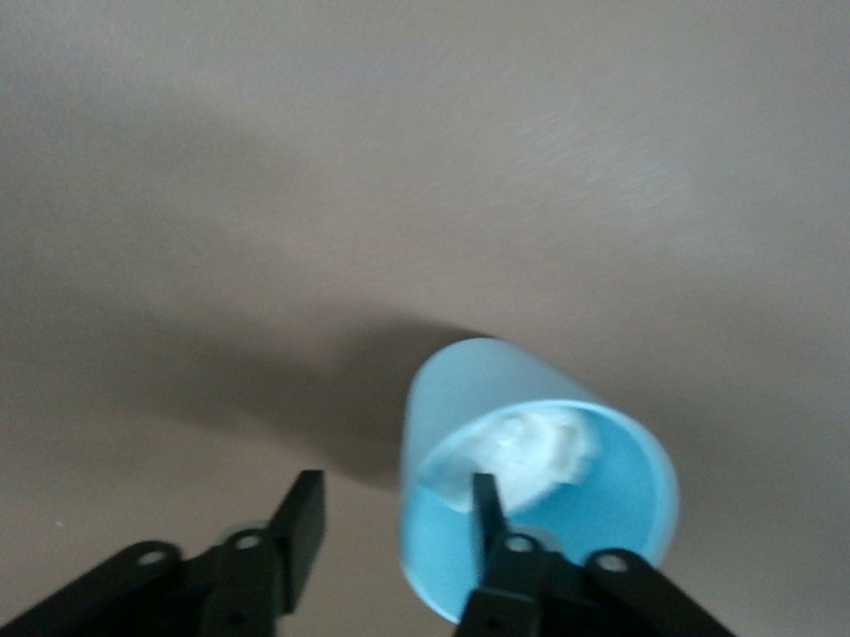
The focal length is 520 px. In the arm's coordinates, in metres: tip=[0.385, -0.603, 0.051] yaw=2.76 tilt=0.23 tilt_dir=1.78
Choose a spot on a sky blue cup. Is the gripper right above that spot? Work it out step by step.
Sky blue cup: pixel (480, 381)
Spot straight below the gripper: (396, 518)
Gap right in the image ≈ 0.029 m
Gap up in the image ≈ 0.042 m
Image right, in the arm's axes = (cos(yaw), sin(yaw)) = (cos(2.76), sin(2.76)) = (-0.928, 0.372)
Image up, in the arm's axes = (-sin(yaw), cos(yaw)) = (-0.372, -0.928)
Move = gap right * image right + gap up * image up = 0.029 * (-0.928, 0.372) + 0.042 * (-0.372, -0.928) = (-0.043, -0.028) m
Goal = tip + move = (0.385, -0.603) + (-0.043, -0.028) = (0.342, -0.631) m
Distance to move = sqrt((-0.043)^2 + (-0.028)^2) = 0.051 m
Lined up (within 0.02 m)? 0.051 >= 0.02, so no
